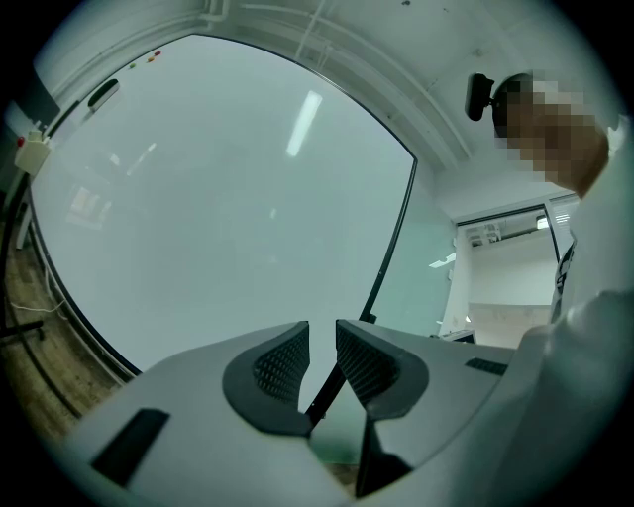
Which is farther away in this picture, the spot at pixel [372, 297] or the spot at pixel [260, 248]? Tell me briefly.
The spot at pixel [372, 297].
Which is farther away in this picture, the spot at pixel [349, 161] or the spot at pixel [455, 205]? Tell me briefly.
The spot at pixel [455, 205].
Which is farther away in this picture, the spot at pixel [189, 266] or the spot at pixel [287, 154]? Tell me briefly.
The spot at pixel [287, 154].
